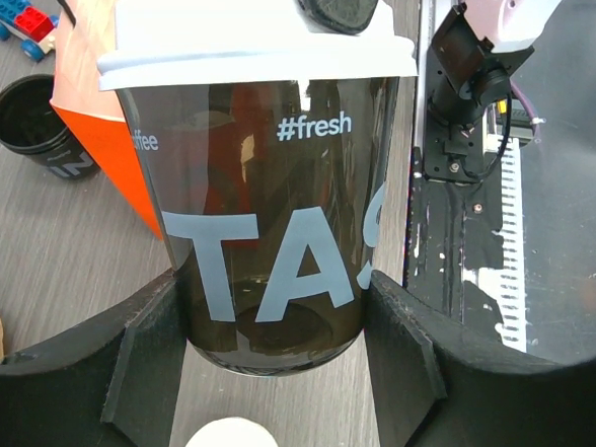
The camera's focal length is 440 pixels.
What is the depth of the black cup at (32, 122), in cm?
44.0
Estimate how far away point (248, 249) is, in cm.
10.9
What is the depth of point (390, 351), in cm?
10.2
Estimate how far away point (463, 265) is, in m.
0.49
